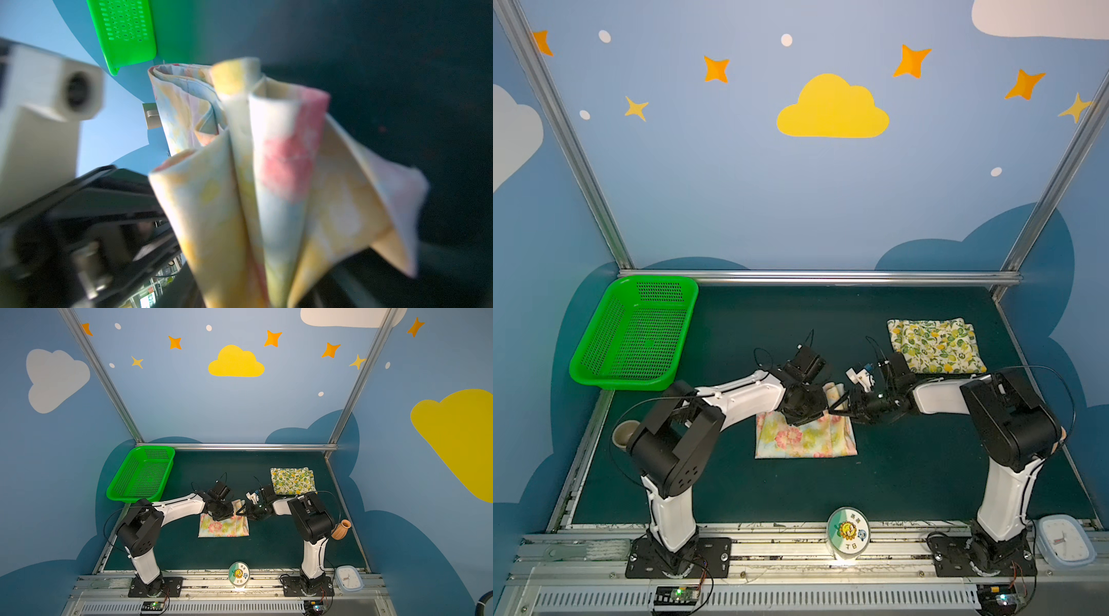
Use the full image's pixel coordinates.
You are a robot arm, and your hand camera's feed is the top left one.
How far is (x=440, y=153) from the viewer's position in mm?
40

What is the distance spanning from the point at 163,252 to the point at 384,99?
0.13m

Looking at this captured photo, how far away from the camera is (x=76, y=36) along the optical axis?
1.585 ft

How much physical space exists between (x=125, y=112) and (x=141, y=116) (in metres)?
0.05

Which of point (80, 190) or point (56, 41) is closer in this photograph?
point (80, 190)

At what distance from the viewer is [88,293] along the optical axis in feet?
0.29

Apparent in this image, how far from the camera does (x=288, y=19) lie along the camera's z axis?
2.70 inches

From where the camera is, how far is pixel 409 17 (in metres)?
0.04

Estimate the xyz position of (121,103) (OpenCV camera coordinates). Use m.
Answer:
(-0.431, -0.124, 0.586)

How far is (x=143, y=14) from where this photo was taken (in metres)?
0.35

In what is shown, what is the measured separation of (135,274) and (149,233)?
0.164 feet

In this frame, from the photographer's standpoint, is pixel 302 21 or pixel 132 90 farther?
pixel 132 90

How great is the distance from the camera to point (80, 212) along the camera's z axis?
8.5 centimetres

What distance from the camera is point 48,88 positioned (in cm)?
7.9

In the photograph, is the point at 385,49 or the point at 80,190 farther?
the point at 80,190

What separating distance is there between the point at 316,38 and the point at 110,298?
112 millimetres

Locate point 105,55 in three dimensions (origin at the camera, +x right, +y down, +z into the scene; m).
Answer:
(-0.296, -0.170, 0.357)
